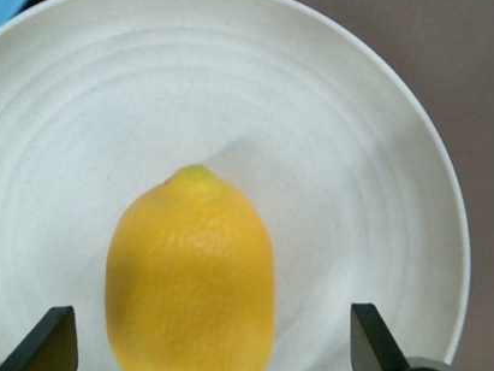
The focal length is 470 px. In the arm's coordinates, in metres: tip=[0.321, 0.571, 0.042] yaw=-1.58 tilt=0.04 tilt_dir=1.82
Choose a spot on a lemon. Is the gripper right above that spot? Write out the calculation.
Lemon: pixel (191, 292)
Spot straight below the gripper: (214, 312)
Error right in the picture: about -0.006 m
Error up in the picture: about 0.012 m
Picture right, in the arm's axes = (cos(yaw), sin(yaw)) = (cos(-1.58), sin(-1.58)) = (-0.009, -1.000)
Picture up, in the arm's axes = (-sin(yaw), cos(yaw)) = (1.000, -0.009)
Move = error right * picture right + error up * picture up = -0.006 * (-0.009, -1.000) + 0.012 * (1.000, -0.009) = (0.012, 0.006) m
Goal = tip + move = (0.321, 0.571) + (0.012, 0.006) = (0.333, 0.577) m
Length of the move = sqrt(0.012^2 + 0.006^2) = 0.013 m
Lined up (within 0.02 m)? 0.013 < 0.02, so yes
